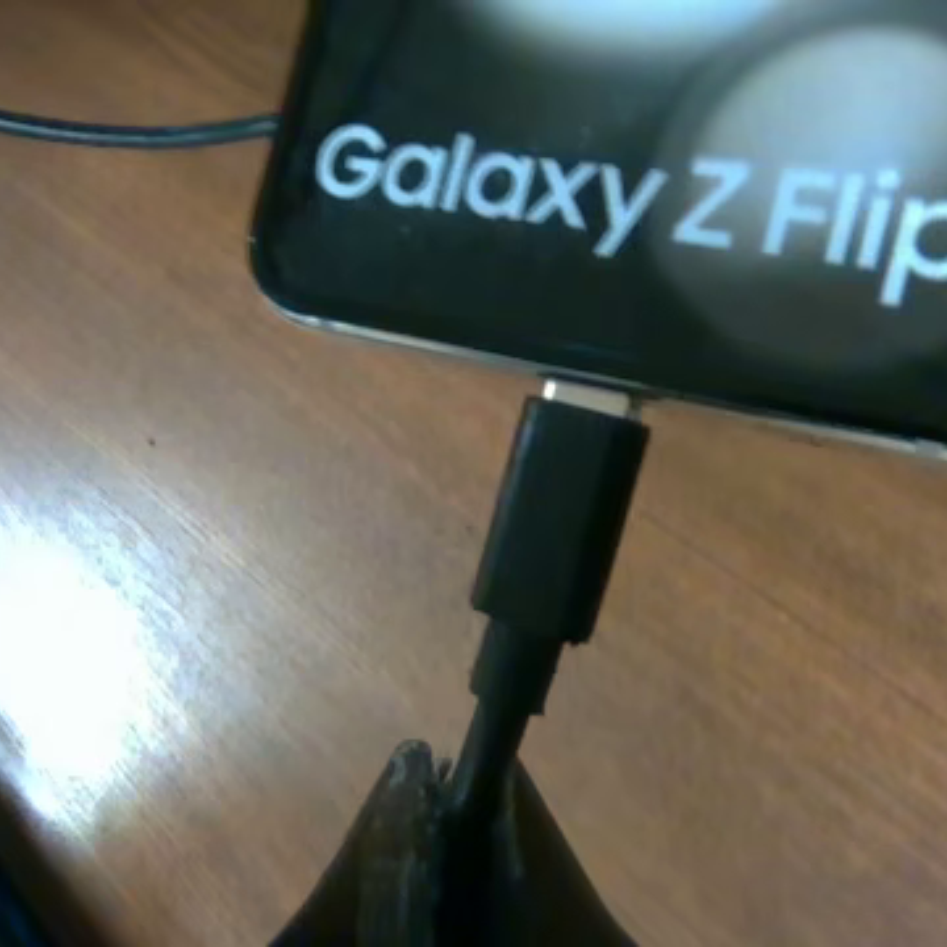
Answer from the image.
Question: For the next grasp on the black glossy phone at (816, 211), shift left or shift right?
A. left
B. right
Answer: B

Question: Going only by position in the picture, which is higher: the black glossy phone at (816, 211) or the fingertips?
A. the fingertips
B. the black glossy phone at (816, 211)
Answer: B

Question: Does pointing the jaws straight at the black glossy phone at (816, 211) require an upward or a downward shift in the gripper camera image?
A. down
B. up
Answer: B

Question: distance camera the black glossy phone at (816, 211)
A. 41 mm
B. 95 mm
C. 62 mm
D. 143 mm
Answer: C

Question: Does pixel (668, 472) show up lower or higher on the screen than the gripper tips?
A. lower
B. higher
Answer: B

